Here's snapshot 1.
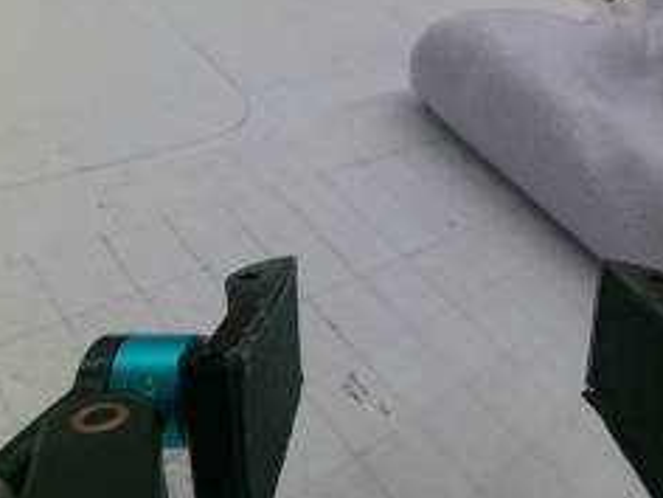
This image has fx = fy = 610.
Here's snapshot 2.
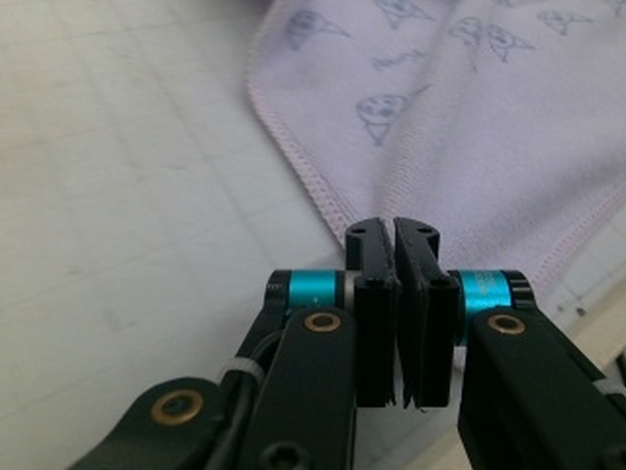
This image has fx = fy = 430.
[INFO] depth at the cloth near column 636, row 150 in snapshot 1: 20.1 cm.
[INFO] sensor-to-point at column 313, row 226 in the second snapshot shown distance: 12.7 cm.
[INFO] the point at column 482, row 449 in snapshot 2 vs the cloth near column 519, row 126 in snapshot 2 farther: The cloth near column 519, row 126 in snapshot 2.
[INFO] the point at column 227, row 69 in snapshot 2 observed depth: 16.1 cm.
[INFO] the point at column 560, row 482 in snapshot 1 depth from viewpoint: 14.8 cm.
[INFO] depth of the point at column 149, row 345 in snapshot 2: 10.1 cm.
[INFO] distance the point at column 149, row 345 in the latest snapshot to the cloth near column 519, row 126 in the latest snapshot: 15.4 cm.
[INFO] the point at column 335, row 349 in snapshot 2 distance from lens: 6.4 cm.
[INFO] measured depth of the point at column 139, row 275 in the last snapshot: 11.0 cm.
